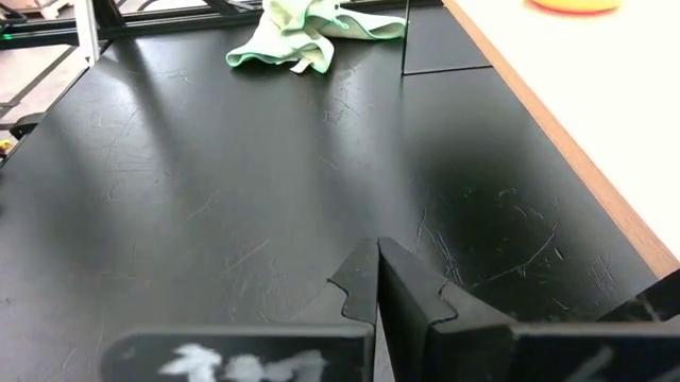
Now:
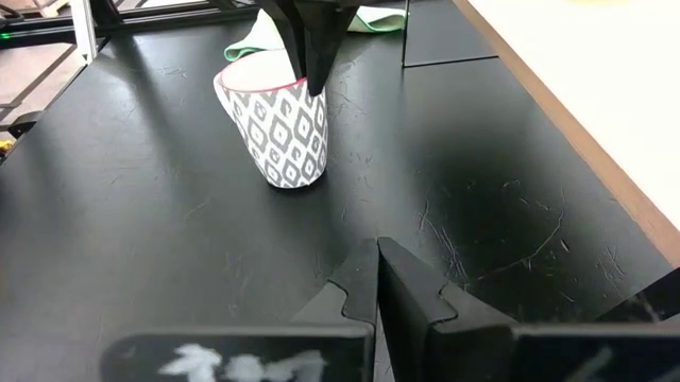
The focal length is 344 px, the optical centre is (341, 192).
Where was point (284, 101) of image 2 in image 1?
moved
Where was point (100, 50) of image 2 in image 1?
[102, 52]
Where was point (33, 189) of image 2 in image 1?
[34, 190]
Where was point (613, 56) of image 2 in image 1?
[605, 72]
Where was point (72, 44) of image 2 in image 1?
[73, 45]
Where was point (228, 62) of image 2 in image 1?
[230, 66]
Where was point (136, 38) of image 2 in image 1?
[138, 41]
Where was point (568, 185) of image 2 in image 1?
[563, 194]
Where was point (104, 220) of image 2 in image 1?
[105, 222]
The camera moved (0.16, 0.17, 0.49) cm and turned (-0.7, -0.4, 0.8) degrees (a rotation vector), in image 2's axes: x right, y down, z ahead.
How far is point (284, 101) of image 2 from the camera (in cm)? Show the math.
Same point in image 1: it moved, so can't triangulate
Depth: about 26.2 cm
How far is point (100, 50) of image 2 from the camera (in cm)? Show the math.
Same point in image 1: (102, 52)
Lens distortion: small
Corrected for the turn = (102, 52) rotated by (0.7, 0.4, -0.8) degrees = (102, 51)
Parallax in x = 102 - 100 = 2 px, too small to triangulate
Depth: about 59.3 cm
